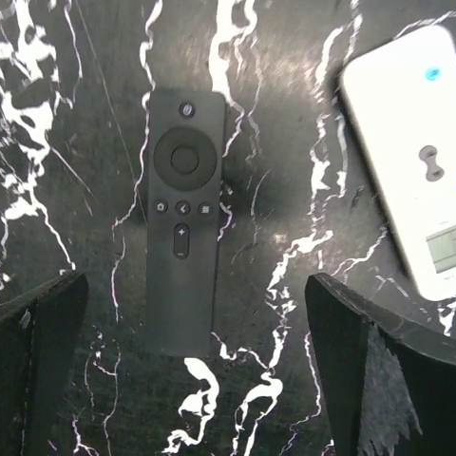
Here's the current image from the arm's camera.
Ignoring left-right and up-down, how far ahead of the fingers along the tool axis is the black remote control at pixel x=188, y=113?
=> 0.096 meters
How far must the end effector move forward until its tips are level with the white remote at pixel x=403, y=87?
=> 0.087 meters
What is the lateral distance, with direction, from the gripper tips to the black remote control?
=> left: 0.004 meters
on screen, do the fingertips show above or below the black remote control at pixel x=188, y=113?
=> below
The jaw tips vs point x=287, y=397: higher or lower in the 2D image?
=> higher
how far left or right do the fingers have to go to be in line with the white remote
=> right: 0.095 meters
